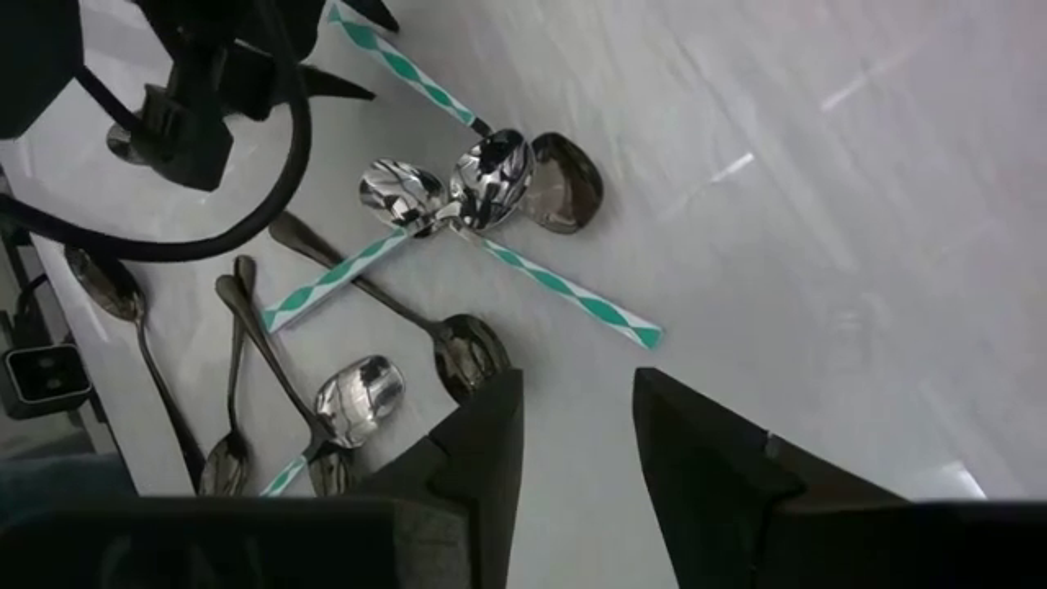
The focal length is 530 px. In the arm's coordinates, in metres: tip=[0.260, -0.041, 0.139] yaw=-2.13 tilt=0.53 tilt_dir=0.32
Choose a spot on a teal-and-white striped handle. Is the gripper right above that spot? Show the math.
Teal-and-white striped handle: pixel (615, 318)
Where the gripper would land: (681, 330)
Offset right in the picture ≈ -0.028 m
Offset up in the picture ≈ 0.005 m
Picture right, in the arm's axes = (cos(yaw), sin(yaw)) = (cos(-2.13), sin(-2.13)) = (-0.531, -0.848)
Picture up, in the arm's axes = (-sin(yaw), cos(yaw)) = (0.848, -0.531)
Move = offset right · picture right + offset up · picture up = -0.028 · (-0.531, -0.848) + 0.005 · (0.848, -0.531) = (0.019, 0.021) m
Goal = tip + move = (0.260, -0.041) + (0.019, 0.021) = (0.279, -0.020) m
Distance to move = √(0.019² + 0.021²) = 0.028 m
Lined up (within 0.02 m)? 0.028 ≥ 0.02, so no
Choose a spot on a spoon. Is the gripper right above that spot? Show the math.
Spoon: pixel (103, 275)
Where the gripper would land: (681, 330)
Offset right in the picture ≈ -0.383 m
Offset up in the picture ≈ 0.024 m
Picture right, in the arm's axes = (cos(yaw), sin(yaw)) = (cos(-2.13), sin(-2.13)) = (-0.531, -0.848)
Picture up, in the arm's axes = (-sin(yaw), cos(yaw)) = (0.848, -0.531)
Move = offset right · picture right + offset up · picture up = -0.383 · (-0.531, -0.848) + 0.024 · (0.848, -0.531) = (0.224, 0.312) m
Goal = tip + move = (0.260, -0.041) + (0.224, 0.312) = (0.484, 0.271) m
Distance to move = √(0.224² + 0.312²) = 0.384 m
Lined up (within 0.02 m)? 0.384 ≥ 0.02, so no
